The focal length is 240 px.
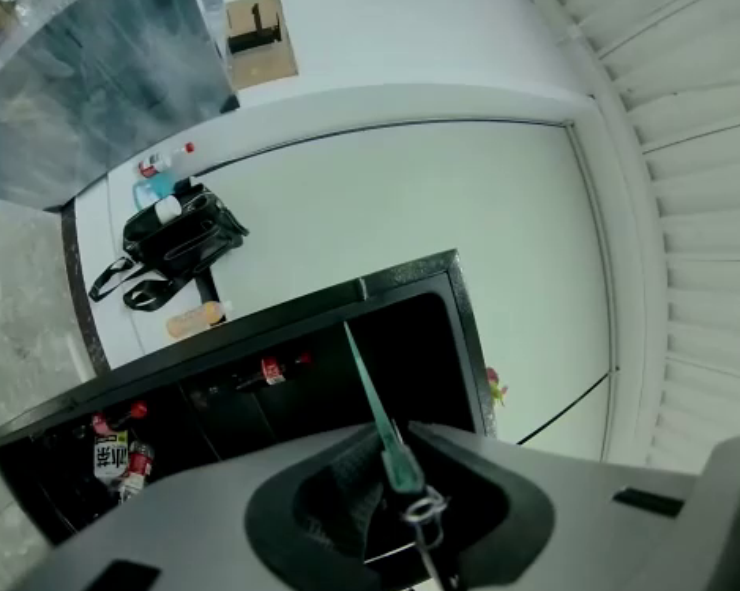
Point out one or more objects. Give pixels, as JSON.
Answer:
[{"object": "shelf", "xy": [423, 358]}]

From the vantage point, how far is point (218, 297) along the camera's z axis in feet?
2.633

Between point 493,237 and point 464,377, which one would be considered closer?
point 464,377

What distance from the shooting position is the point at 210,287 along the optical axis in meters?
0.814

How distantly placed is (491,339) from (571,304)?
2.059ft

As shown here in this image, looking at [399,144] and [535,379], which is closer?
[399,144]

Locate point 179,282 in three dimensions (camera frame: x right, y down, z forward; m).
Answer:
(-0.636, -0.049, 0.686)

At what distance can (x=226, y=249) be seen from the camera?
71.4 centimetres

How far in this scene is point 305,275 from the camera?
0.849m

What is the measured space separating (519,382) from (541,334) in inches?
10.87

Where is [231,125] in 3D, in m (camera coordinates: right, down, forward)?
(-0.463, -0.565, 0.645)

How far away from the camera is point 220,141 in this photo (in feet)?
2.270

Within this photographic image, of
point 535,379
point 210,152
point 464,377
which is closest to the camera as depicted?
point 464,377

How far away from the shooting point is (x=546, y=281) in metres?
1.049

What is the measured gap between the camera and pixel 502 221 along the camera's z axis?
99.0cm

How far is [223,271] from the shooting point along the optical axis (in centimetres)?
80.1

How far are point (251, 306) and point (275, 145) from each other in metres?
0.630

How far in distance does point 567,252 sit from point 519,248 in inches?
15.33
